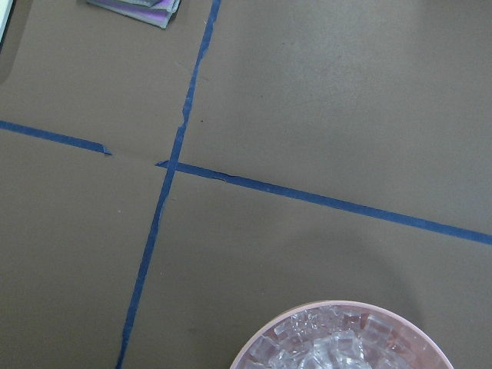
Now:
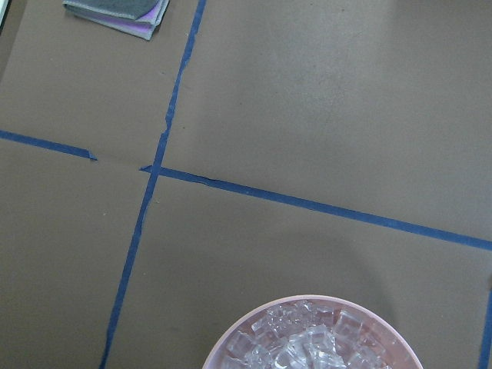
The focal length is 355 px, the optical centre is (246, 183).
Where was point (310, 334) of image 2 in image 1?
[336, 338]
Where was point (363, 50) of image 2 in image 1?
[391, 39]
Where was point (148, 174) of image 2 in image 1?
[165, 169]
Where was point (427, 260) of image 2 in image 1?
[457, 262]
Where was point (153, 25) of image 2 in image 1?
[169, 13]
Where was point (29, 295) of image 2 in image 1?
[43, 294]
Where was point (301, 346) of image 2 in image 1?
[326, 351]
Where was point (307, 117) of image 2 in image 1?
[332, 110]
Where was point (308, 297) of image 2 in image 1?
[336, 302]
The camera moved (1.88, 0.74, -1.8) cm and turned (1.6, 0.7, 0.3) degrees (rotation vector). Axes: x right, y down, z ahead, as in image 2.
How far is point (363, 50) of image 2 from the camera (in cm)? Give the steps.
In image 1: (391, 39)
Lens distortion: small
Without the rotation = (391, 39) rotated by (-1.6, -0.7, -0.3) degrees = (384, 50)
Disparity in x = 384 − 363 = 21 px
Pixels from centre = 384 − 246 = 138 px
Depth = (focal length × move right − pixels from centre × move ahead) / disparity = (355 × 1.88 − 138 × (-1.8)) / 21 = (667.4 − (-248.4)) / 21 = 915.8 / 21 = 43.6 cm
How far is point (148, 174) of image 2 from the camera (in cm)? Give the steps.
In image 1: (165, 169)
Lens distortion: small
Without the rotation = (165, 169) rotated by (-1.6, -0.7, -0.3) degrees = (160, 179)
Disparity in x = 160 − 148 = 12 px
Pixels from centre = 160 − 246 = -86 px
Depth = (focal length × move right − pixels from centre × move ahead) / disparity = (355 × 1.88 − (-86) × (-1.8)) / 12 = (667.4 − 154.8) / 12 = 512.6 / 12 = 42.7 cm
